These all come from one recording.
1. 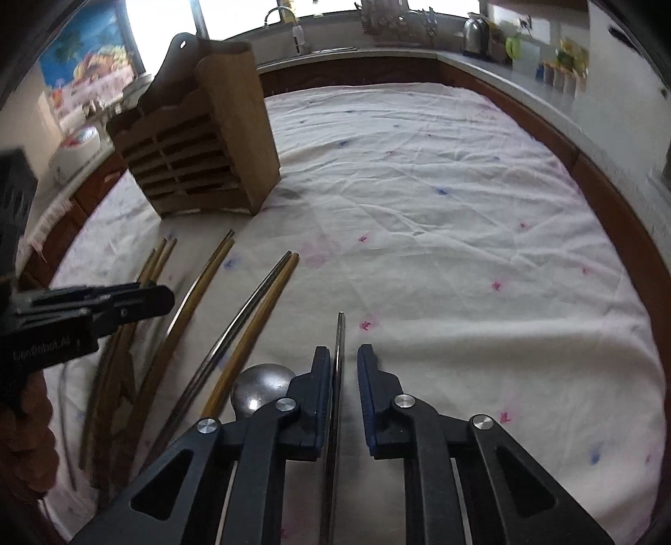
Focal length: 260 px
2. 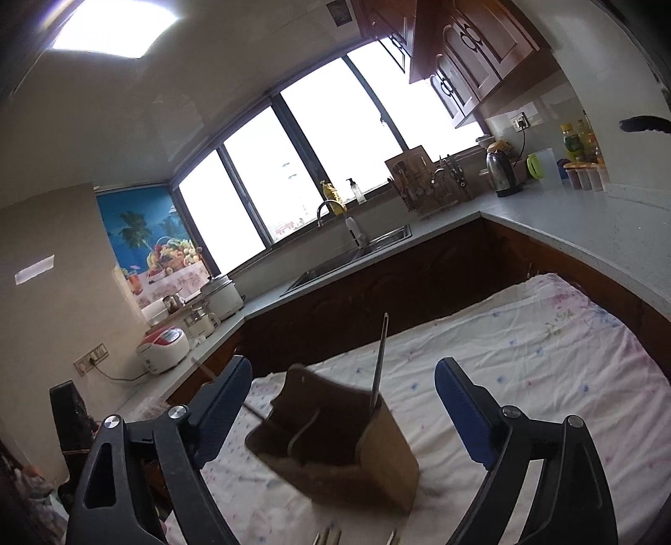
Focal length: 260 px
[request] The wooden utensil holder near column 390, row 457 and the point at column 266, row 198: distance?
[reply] My estimate is 212.1 centimetres.
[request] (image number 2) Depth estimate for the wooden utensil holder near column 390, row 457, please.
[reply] Somewhere near 19.0 centimetres.
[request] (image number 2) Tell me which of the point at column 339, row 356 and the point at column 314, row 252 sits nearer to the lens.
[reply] The point at column 339, row 356 is in front.
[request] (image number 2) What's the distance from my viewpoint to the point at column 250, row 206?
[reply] The point at column 250, row 206 sits about 202.5 centimetres away.
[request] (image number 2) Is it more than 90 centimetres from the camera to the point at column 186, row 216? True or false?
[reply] True.
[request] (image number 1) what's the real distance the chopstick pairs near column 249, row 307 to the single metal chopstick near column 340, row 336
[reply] Best guess: 6.0 centimetres.
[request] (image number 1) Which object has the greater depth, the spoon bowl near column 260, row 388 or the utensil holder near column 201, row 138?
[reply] It would be the utensil holder.
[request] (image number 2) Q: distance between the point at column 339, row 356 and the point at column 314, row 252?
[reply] Just about 141.0 centimetres.
